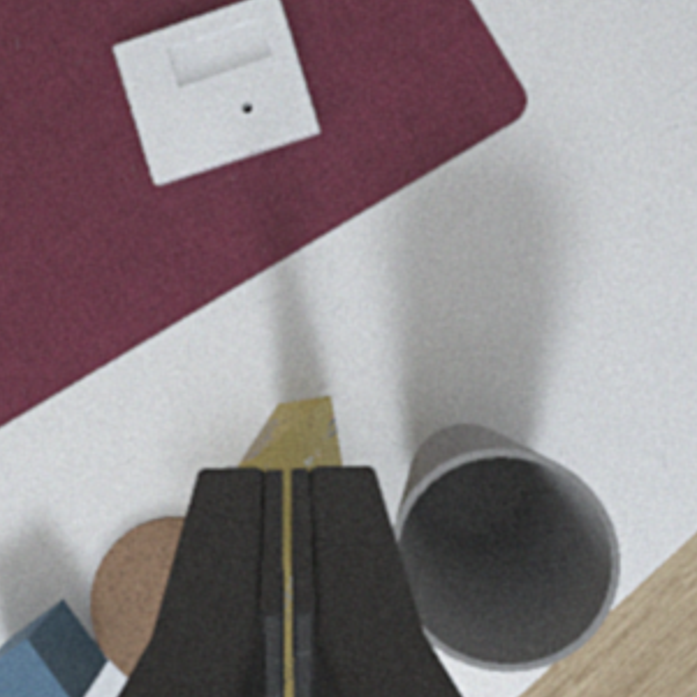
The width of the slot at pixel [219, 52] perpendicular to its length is 2.1 centimeters.
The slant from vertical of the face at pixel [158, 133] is 90 deg.
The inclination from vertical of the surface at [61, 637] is 0 deg.
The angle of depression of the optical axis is 83 deg.
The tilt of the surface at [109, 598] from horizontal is 0 deg.
